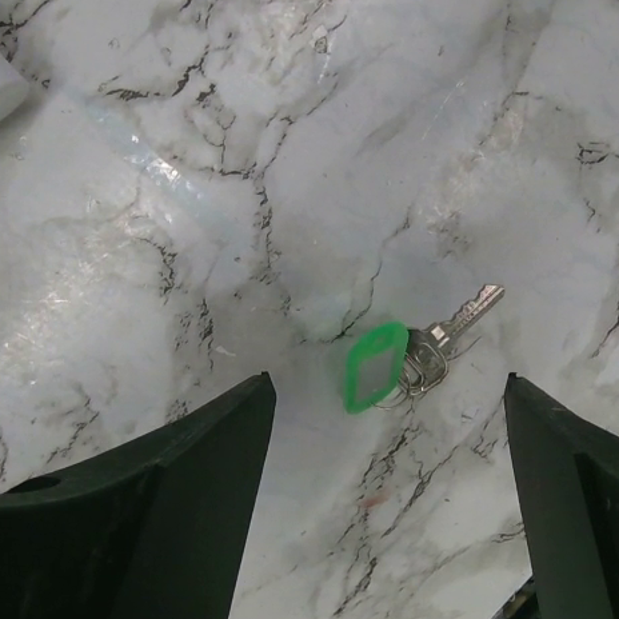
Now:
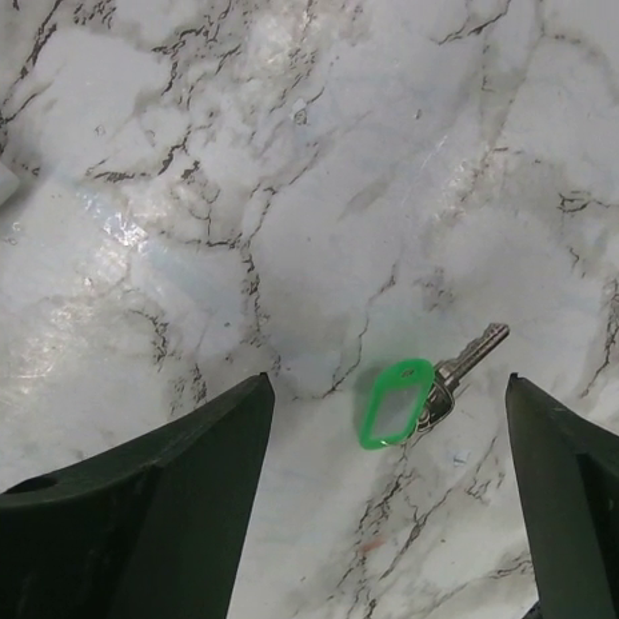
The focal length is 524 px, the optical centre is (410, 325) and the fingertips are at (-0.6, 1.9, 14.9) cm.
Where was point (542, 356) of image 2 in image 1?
[554, 312]
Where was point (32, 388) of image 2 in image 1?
[32, 314]
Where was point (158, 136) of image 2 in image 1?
[174, 55]
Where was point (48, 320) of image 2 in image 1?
[53, 243]
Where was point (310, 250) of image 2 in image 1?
[325, 185]
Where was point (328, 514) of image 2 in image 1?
[332, 466]
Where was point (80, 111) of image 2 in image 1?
[94, 22]
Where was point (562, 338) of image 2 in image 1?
[575, 294]
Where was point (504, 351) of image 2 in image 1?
[515, 305]
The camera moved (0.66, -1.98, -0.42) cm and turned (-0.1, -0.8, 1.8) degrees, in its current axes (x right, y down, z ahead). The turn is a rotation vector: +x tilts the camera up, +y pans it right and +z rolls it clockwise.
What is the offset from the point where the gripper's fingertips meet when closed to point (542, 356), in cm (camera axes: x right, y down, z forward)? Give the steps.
In image 1: (554, 312)
Lens distortion: small
With the camera's turn undone = (554, 312) rotated by (0.1, 0.8, -1.8) degrees = (561, 306)
Shift in y = 306 - 356 = -50 px
Pixels from centre = 306 - 325 = -19 px
Depth = (focal length · move down - pixels from centre · move ahead) / shift = (524 · (-1.98) - (-19) · (-0.42)) / (-50) = (-1037.52 - 7.98) / (-50) = -1045.5 / (-50) = 20.9 cm
Right of the camera = (x - centre x) · depth / focal length = (542 - 410) · 20.9 / 524 = 5.3 cm
Down from the camera = (y - centre y) · depth / focal length = (356 - 325) · 20.9 / 524 = 1.2 cm
From the fingertips = (right, down, depth) - fingertips = (5.3, 1.2, 20.9) - (-0.6, 1.9, 14.9) = (5.9, -0.7, 6.0) cm
Is that point where the fingertips would close? no
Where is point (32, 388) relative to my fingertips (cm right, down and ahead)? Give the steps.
In image 1: (32, 314)
Lens distortion: small
With the camera's turn undone = (32, 314) rotated by (0.1, 0.8, -1.8) degrees = (43, 325)
Shift in y = 325 - 388 = -63 px
Pixels from centre = 325 - 325 = 0 px
Depth = (focal length · move down - pixels from centre · move ahead) / shift = (524 · (-1.98) - 0 · (-0.42)) / (-63) = (-1037.52 - 0) / (-63) = -1037.52 / (-63) = 16.5 cm
Right of the camera ≈ -12.1 cm
Down from the camera ≈ 2.0 cm
From the fingertips = (right, down, depth) - fingertips = (-12.1, 2.0, 16.5) - (-0.6, 1.9, 14.9) = (-11.5, 0.1, 1.6) cm
Is that point where the fingertips would close? no
